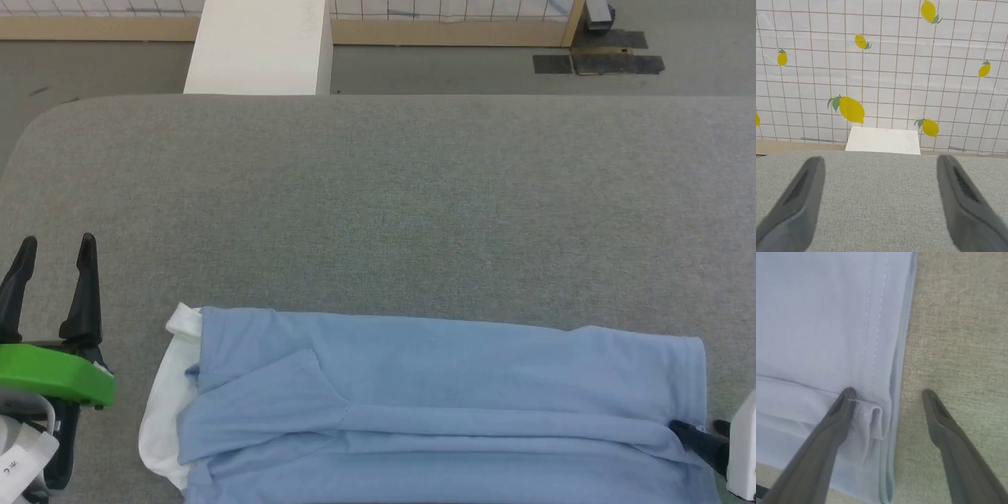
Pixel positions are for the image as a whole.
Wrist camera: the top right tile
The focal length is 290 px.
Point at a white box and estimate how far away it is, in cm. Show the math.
Position in the image: (882, 140)
Endpoints: (848, 138), (919, 142)
Size in pixels = sqrt((919 - 848)^2 + (142 - 138)^2) = 71 px
Physical size ≈ 20.9 cm
Depth = focal length * physical size / size in pixels = 290 * 20.9 / 71 = 85.4 cm
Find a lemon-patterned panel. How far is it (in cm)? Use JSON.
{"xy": [876, 49], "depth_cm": 79.0}
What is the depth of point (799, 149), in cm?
97.2
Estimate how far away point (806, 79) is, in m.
0.846
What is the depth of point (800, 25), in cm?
77.1
